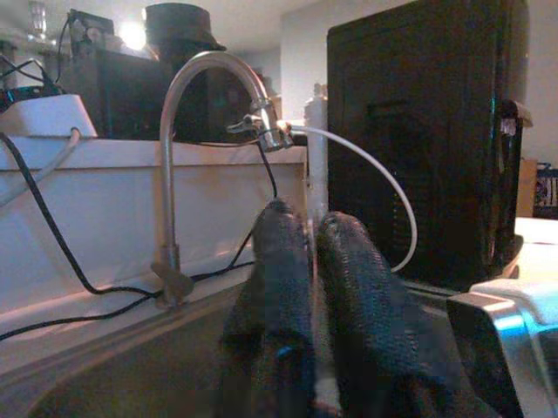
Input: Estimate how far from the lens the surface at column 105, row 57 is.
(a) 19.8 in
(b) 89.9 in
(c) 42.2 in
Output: (a) 19.8 in
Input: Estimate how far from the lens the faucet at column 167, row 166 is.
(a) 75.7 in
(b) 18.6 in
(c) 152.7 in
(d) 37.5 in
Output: (b) 18.6 in
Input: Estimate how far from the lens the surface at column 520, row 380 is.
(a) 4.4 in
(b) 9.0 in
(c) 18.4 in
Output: (a) 4.4 in
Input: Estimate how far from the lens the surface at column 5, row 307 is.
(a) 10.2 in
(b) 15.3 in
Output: (b) 15.3 in
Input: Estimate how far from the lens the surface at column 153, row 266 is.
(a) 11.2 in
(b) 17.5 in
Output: (b) 17.5 in
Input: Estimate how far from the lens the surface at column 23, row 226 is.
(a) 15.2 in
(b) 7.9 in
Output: (a) 15.2 in
